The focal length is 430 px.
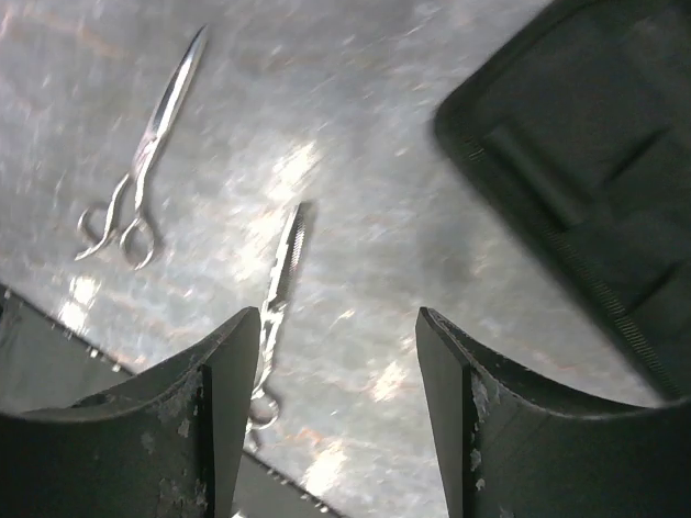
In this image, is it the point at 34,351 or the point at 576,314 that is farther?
the point at 34,351

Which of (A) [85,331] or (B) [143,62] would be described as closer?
(B) [143,62]

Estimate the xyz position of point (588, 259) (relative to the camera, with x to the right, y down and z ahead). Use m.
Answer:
(0.106, 0.000, 0.187)

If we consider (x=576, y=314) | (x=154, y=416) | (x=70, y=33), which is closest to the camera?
(x=154, y=416)

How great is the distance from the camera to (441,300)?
0.240 m

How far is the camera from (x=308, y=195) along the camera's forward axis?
0.242m

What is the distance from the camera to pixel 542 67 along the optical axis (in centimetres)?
18.7

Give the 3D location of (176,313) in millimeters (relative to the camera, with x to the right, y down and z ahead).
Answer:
(-109, 35, 277)

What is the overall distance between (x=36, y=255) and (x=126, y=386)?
0.267m

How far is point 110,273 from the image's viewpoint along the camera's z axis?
0.280 meters

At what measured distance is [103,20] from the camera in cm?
24.3

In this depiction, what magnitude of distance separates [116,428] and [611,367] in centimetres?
24.8

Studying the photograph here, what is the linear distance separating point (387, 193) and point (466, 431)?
159mm

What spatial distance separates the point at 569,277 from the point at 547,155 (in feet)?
0.177

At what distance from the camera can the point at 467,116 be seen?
183 mm

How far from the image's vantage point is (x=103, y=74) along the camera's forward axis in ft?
0.820

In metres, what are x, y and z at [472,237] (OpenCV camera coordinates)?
(0.068, -0.011, 0.229)

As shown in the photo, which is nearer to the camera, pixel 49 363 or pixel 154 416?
pixel 154 416

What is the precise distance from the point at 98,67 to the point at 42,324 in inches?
7.11

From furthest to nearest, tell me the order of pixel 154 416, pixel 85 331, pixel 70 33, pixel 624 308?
pixel 85 331 > pixel 70 33 > pixel 624 308 > pixel 154 416

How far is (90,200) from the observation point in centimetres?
27.1

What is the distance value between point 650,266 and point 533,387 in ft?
0.492

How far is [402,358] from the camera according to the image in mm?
252
